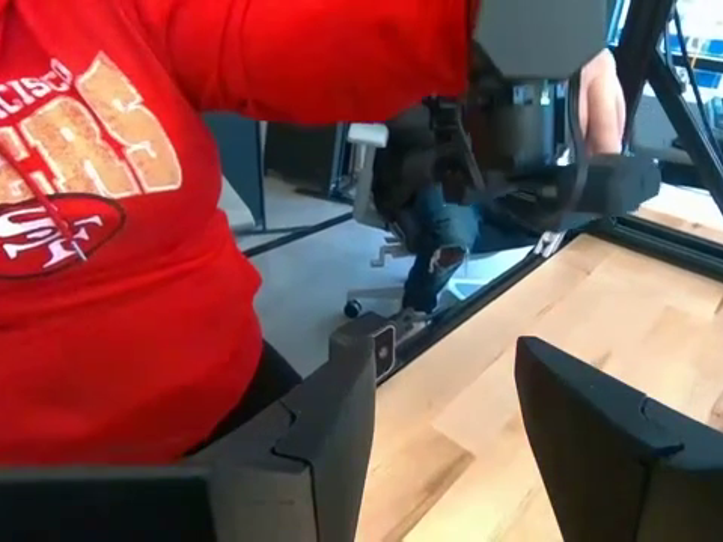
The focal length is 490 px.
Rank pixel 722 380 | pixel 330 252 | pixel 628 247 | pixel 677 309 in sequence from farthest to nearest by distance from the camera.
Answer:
1. pixel 330 252
2. pixel 628 247
3. pixel 677 309
4. pixel 722 380

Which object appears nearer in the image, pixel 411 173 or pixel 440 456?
pixel 440 456

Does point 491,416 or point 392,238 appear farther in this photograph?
point 392,238

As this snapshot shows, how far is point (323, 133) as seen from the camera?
2674 millimetres

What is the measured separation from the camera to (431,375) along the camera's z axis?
393 millimetres

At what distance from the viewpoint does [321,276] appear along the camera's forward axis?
2.063m

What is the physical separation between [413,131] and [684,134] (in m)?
0.719

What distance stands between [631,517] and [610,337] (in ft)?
1.417

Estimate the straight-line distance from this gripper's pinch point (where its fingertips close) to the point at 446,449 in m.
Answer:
0.248

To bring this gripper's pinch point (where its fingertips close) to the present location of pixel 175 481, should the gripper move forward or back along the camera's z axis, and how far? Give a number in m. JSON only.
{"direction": "back", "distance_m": 0.072}

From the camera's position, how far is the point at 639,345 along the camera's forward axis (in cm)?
43.3

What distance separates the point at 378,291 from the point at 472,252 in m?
0.717

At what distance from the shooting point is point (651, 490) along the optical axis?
5.6cm

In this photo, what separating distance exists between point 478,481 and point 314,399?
274mm

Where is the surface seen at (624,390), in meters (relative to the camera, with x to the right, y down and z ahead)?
(0.042, 0.019, 0.074)

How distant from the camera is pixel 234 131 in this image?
205.9 cm

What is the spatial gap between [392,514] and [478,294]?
26.5cm

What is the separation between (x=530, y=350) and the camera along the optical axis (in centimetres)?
9.4

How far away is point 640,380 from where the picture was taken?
1.289 ft

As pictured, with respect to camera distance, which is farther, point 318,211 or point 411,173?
point 318,211

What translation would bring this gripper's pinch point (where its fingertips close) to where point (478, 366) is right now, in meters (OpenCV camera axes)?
(0.078, 0.062, 0.296)

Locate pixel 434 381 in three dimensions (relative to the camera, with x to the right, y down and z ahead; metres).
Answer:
(0.059, 0.088, 0.386)

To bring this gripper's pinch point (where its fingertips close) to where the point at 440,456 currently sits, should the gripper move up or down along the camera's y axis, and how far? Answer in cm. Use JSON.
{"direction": "down", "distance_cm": 10.7}

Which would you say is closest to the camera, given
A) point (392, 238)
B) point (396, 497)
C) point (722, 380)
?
point (396, 497)

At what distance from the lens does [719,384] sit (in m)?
0.389

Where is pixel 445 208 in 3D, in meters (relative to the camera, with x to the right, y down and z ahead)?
(0.205, -0.151, 1.168)

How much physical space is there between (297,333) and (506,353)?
136.7 centimetres
